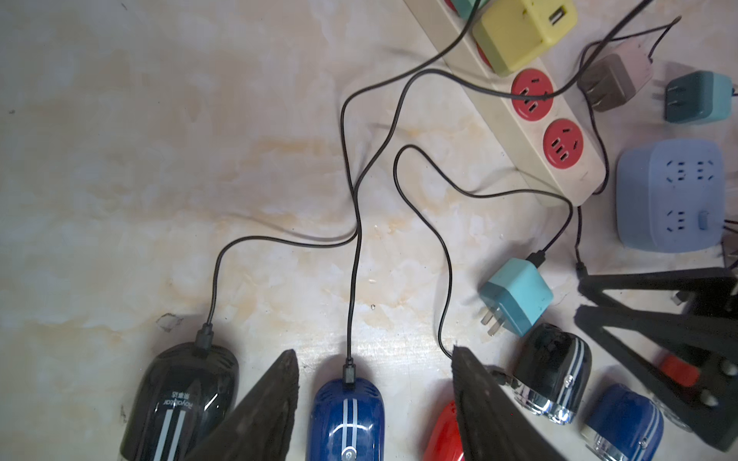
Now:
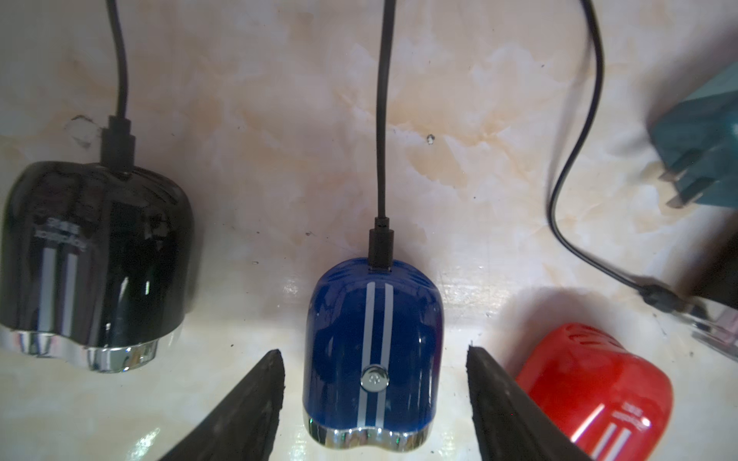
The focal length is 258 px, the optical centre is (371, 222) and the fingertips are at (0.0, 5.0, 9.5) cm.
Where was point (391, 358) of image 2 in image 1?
[357, 441]
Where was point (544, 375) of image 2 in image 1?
[440, 438]
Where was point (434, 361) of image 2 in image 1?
[380, 438]
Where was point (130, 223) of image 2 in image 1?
[213, 385]
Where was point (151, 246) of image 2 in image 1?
[221, 395]
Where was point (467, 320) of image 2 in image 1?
[399, 406]
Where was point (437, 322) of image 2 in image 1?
[381, 415]
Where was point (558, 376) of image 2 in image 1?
[446, 438]
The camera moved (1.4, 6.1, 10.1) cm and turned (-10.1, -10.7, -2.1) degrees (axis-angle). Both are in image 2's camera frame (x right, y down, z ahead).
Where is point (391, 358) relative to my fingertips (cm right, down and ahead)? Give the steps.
Match in image 1: (357, 441)
Lens distortion: small, but non-square pixels can throw off triangulation
Depth by eye ≈ 9.3 cm
Right of the camera ≈ 0.7 cm
Down from the camera ≈ 4.6 cm
From the fingertips = (right, down, depth) - fingertips = (0.7, 4.6, 9.3) - (0.0, 5.0, 9.5) = (0.7, -0.4, -0.2) cm
If I closed now, would that point be between the fingertips? yes
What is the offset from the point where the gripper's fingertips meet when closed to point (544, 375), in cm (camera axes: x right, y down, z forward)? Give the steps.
Match in image 1: (440, 438)
Lens distortion: small
Corrected for the turn = (440, 438) rotated by (10.1, 10.7, 2.1) degrees = (476, 383)
Parallax in x = 476 - 544 = -68 px
Pixels from centre = 476 - 371 = 105 px
Depth = (focal length * move right - pixels from centre * move ahead) / parallax = (258 * 1.4 - 105 * 10.1) / (-68) = (361.2 - 1060.5) / (-68) = -699.3 / (-68) = 10.3 cm
Right of the camera ≈ 6.9 cm
Down from the camera ≈ 5.8 cm
From the fingertips = (right, down, depth) - fingertips = (6.9, 5.8, 10.3) - (0.0, 5.0, 9.5) = (6.9, 0.8, 0.8) cm
If I closed now, would that point be between the fingertips? no
